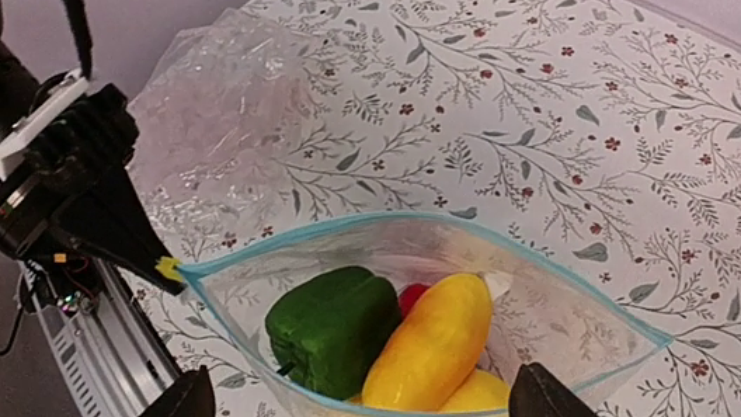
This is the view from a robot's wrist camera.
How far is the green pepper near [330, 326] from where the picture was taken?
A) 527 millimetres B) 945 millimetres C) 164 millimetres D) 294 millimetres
D) 294 millimetres
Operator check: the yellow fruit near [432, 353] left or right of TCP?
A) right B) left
A) right
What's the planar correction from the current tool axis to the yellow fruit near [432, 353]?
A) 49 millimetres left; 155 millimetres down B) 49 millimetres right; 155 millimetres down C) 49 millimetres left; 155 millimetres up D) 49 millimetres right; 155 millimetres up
B) 49 millimetres right; 155 millimetres down
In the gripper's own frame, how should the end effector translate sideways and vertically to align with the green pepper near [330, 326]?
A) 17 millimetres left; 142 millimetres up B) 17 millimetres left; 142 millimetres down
B) 17 millimetres left; 142 millimetres down
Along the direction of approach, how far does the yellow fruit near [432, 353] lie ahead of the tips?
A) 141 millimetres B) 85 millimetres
A) 141 millimetres
